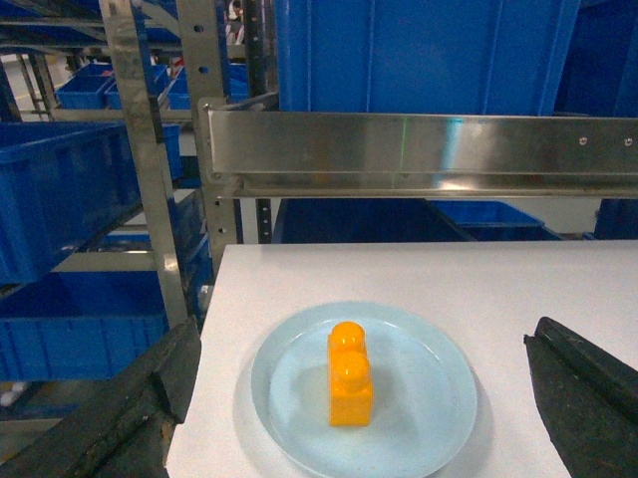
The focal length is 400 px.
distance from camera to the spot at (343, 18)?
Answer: The spot at (343, 18) sits about 416mm away.
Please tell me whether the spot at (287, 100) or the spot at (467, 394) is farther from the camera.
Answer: The spot at (287, 100) is the more distant one.
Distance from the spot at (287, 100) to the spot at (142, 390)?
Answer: Approximately 423mm.
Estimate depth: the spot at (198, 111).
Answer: About 546mm.
